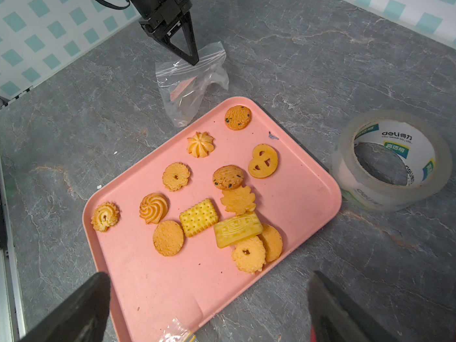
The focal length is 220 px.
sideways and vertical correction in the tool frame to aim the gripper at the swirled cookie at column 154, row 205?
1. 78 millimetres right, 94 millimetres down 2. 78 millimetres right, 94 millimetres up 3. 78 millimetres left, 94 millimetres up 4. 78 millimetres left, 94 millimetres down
4
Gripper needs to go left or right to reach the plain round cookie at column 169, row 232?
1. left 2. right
1
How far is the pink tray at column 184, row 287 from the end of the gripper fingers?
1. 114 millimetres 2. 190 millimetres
2
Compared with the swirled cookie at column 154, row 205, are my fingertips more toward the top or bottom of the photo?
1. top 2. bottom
2
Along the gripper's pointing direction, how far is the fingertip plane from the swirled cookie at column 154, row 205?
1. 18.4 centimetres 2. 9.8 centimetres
1
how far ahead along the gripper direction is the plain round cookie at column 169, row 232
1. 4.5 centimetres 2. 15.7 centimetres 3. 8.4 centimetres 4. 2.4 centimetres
2
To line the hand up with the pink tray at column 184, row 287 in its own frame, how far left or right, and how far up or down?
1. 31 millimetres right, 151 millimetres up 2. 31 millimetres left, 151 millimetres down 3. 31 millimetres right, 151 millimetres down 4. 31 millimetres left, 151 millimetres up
2
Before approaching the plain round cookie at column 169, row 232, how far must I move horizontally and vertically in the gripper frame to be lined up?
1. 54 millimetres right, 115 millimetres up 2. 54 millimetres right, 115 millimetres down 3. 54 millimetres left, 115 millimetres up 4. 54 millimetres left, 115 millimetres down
4
